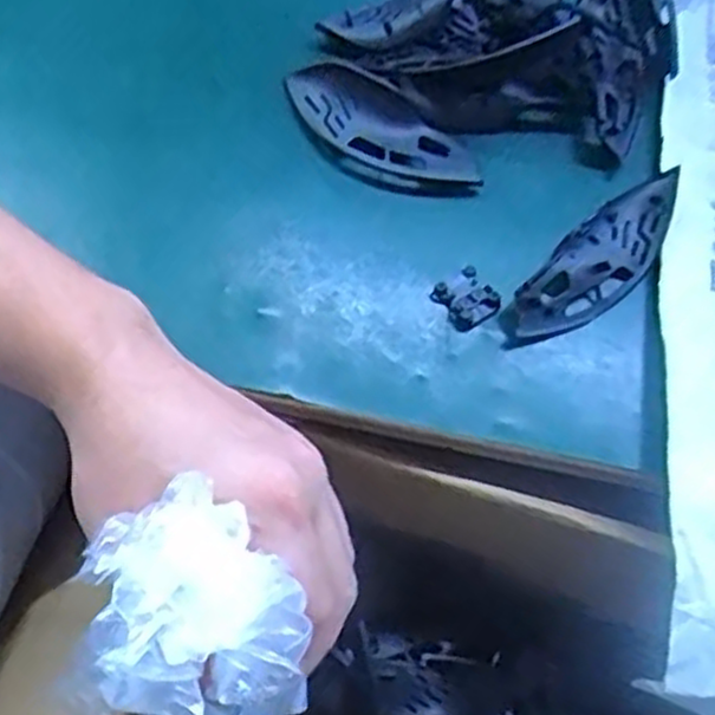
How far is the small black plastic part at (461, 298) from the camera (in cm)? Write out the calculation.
Opposite edges: (440, 281), (477, 326)
Actual span ≈ 2.6 cm
Span in pixels = sqrt((477 - 440)^2 + (326 - 281)^2) = 58 px
Focal length ≈ 880 px
Depth = focal length * actual span / span in pixels = 880 * 2.6 / 58 = 39.4 cm
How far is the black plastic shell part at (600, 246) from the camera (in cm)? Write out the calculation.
Opposite edges: (501, 327), (678, 180)
Actual span ≈ 10.3 cm
Span in pixels = sqrt((678 - 501)^2 + (327 - 180)^2) = 230 px
Depth = focal length * actual span / span in pixels = 880 * 10.3 / 230 = 39.4 cm
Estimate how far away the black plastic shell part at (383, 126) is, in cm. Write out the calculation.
Opposite edges: (298, 69), (455, 193)
Actual span ≈ 9.4 cm
Span in pixels = sqrt((455 - 298)^2 + (193 - 69)^2) = 200 px
Depth = focal length * actual span / span in pixels = 880 * 9.4 / 200 = 41.4 cm
